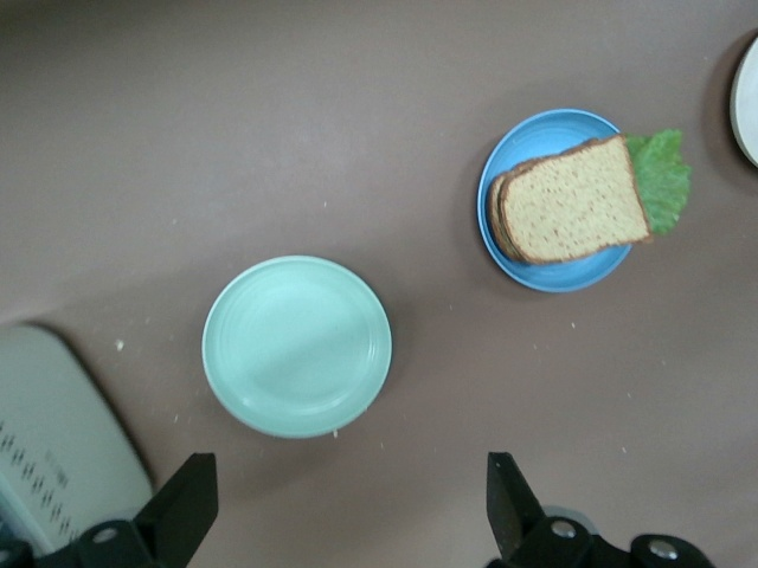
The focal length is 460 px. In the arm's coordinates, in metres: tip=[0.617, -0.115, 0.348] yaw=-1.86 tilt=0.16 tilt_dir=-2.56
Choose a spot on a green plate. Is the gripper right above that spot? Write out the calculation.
Green plate: pixel (299, 337)
Going straight down, the gripper lands at: (334, 288)
Offset right in the image ≈ -0.040 m
Offset up in the image ≈ -0.054 m
Image right, in the arm's axes = (cos(yaw), sin(yaw)) = (cos(-1.86), sin(-1.86)) = (-0.285, -0.958)
Image up, in the arm's axes = (-sin(yaw), cos(yaw)) = (0.958, -0.285)
Move = offset right · image right + offset up · image up = -0.040 · (-0.285, -0.958) + (-0.054) · (0.958, -0.285) = (-0.040, 0.054) m
New position = tip + move = (0.617, -0.115) + (-0.040, 0.054) = (0.577, -0.061) m
Distance to move = √((-0.040)² + 0.054²) = 0.067 m
Lined up (within 0.02 m)? 0.067 ≥ 0.02, so no
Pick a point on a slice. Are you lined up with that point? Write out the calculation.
Slice: pixel (570, 206)
Going straight down, the gripper lands at: (334, 288)
Offset right in the image ≈ 0.244 m
Offset up in the image ≈ 0.083 m
Image right, in the arm's axes = (cos(yaw), sin(yaw)) = (cos(-1.86), sin(-1.86)) = (-0.285, -0.958)
Image up, in the arm's axes = (-sin(yaw), cos(yaw)) = (0.958, -0.285)
Move = offset right · image right + offset up · image up = 0.244 · (-0.285, -0.958) + 0.083 · (0.958, -0.285) = (0.010, -0.257) m
New position = tip + move = (0.617, -0.115) + (0.010, -0.257) = (0.627, -0.372) m
Distance to move = √(0.010² + (-0.257)²) = 0.257 m
Lined up (within 0.02 m)? 0.257 ≥ 0.02, so no
